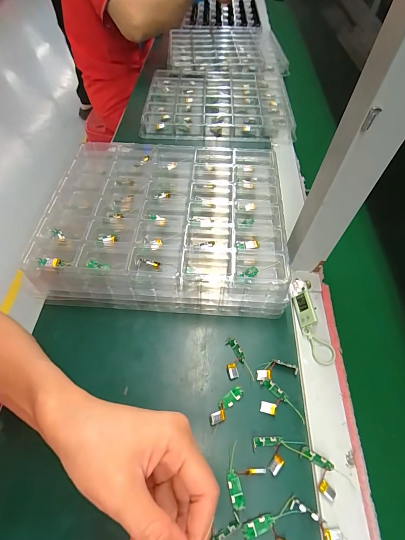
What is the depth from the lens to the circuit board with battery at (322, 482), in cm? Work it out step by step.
Edge pixels: (304, 446), (333, 501)
Physical span across the line of sight ≈ 5.5 cm
Span in the image = √((333 − 304)² + (501 − 446)²) = 62 px
Focal length ≈ 290 px
Depth = focal length × physical span ÷ span in the image = 290 × 5.5 ÷ 62 = 25.7 cm
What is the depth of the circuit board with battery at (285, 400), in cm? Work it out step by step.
Edge pixels: (258, 380), (303, 423)
Physical span across the line of sight ≈ 6.3 cm
Span in the image = √((303 − 258)² + (423 − 380)²) = 62 px
Depth = focal length × physical span ÷ span in the image = 290 × 6.3 ÷ 62 = 29.5 cm
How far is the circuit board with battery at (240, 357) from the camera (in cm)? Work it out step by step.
Edge pixels: (226, 341), (255, 380)
Physical span across the line of sight ≈ 5.3 cm
Span in the image = √((255 − 226)² + (380 − 341)²) = 49 px
Depth = focal length × physical span ÷ span in the image = 290 × 5.3 ÷ 49 = 31.4 cm
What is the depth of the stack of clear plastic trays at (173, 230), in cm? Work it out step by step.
Edge pixels: (23, 257), (290, 272)
Physical span across the line of sight ≈ 36.4 cm
Span in the image = √((290 − 23)² + (272 − 257)²) = 267 px
Depth = focal length × physical span ÷ span in the image = 290 × 36.4 ÷ 267 = 39.5 cm
